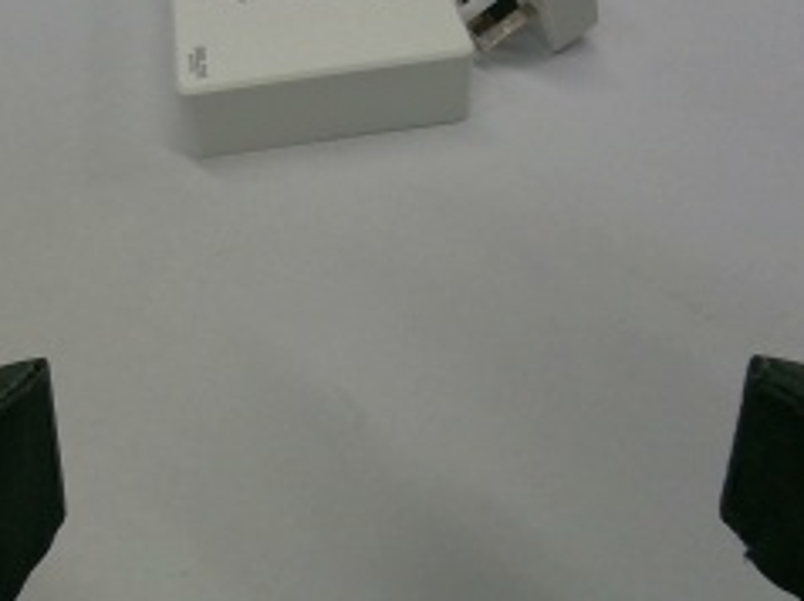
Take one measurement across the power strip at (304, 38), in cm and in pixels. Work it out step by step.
Real span ~ 8.6 cm
Opposite edges: (173, 46), (467, 30)
Span in the image = sqrt((467 - 173)**2 + (46 - 30)**2) = 294 px
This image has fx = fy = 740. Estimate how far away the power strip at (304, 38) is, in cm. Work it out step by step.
Depth = focal length * real span / span in the image = 740 * 8.6 / 294 = 21.6 cm
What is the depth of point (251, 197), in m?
0.21
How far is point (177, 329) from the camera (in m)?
0.19
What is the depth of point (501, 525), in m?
0.16
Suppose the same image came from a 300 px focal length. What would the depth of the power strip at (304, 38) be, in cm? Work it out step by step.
Depth = focal length * real span / span in the image = 300 * 8.6 / 294 = 8.8 cm
